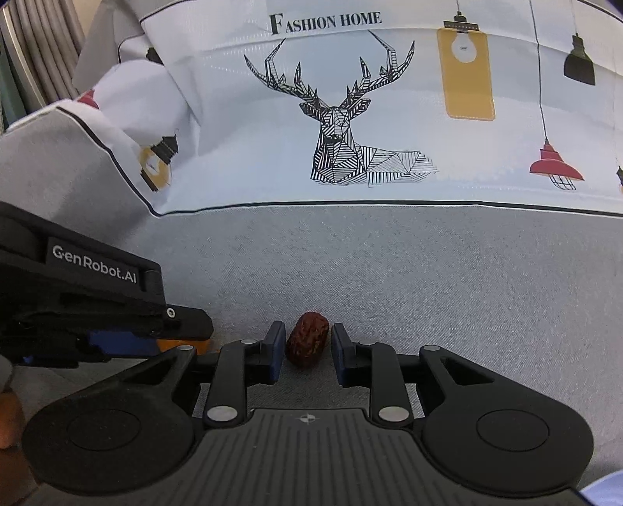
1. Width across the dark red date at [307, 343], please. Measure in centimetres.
2.1
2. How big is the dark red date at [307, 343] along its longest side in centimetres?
3.3
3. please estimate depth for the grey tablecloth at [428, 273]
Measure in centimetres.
18.6
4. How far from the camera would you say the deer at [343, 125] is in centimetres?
29.4
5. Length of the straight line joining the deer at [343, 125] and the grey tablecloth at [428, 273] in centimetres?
19.7
